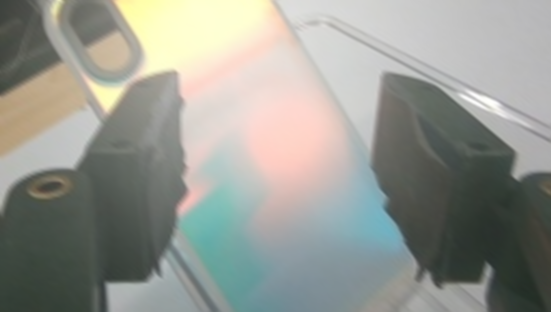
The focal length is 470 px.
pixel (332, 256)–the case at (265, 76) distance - 6.8 cm
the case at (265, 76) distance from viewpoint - 16.3 cm
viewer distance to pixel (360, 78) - 26.5 cm
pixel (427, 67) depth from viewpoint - 26.1 cm
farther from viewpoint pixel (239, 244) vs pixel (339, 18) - pixel (339, 18)
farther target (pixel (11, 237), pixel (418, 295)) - pixel (418, 295)
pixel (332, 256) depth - 16.9 cm
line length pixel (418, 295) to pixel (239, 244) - 7.0 cm
